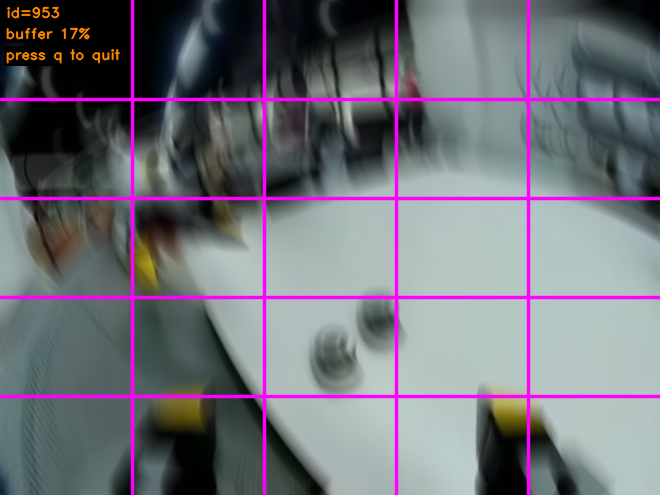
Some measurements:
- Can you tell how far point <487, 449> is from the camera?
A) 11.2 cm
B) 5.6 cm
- B
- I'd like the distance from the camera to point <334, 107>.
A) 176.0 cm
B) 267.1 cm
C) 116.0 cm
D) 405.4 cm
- B
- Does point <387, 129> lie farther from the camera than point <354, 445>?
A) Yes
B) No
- A
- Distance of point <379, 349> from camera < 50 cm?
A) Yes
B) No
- A
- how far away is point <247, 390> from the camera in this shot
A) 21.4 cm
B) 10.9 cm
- A
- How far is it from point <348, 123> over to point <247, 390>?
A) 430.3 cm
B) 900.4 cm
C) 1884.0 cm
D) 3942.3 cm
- A
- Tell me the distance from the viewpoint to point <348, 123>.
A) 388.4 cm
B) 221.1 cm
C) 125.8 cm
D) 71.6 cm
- A
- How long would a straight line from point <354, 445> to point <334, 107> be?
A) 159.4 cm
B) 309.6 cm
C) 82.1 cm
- B
